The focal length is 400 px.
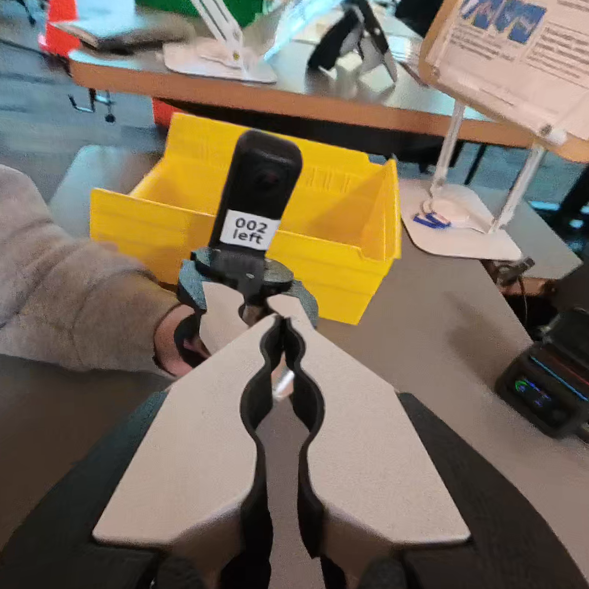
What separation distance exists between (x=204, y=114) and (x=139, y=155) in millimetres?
124

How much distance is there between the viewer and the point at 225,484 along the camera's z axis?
69 mm

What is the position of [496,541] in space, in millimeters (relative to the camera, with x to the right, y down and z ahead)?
(33, 40, 59)

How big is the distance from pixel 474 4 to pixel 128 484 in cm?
71.1

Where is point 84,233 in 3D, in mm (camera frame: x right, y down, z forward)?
(-252, -69, 486)

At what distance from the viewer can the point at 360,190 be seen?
0.54m

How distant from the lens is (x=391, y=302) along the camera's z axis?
47.7cm

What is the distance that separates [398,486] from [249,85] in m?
0.67

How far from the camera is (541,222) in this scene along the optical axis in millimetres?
708

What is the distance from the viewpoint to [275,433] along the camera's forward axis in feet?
1.05

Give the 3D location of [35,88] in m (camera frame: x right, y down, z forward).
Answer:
(-1.641, -1.265, 2.701)

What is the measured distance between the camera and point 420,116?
2.267ft

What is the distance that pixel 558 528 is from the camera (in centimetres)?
29.4

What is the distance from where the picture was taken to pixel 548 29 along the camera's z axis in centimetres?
51.5

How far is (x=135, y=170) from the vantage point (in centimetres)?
62.1

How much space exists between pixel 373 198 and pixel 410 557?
0.52 metres
